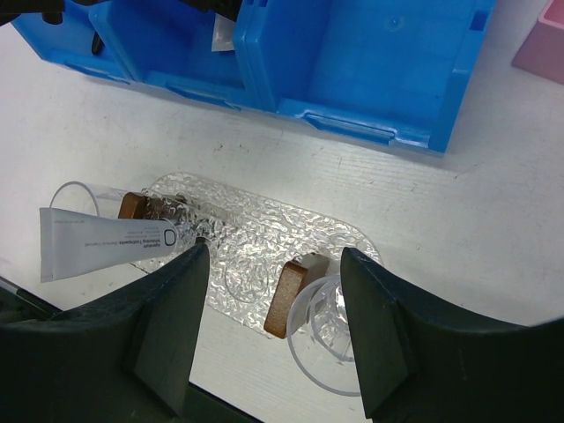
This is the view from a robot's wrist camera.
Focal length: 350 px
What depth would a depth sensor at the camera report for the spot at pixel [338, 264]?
33.2 cm

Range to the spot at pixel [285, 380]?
35.3 cm

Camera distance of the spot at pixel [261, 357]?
36.3 cm

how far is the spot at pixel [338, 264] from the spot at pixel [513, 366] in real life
28.9 cm

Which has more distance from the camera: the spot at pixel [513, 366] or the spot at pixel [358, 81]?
The spot at pixel [358, 81]

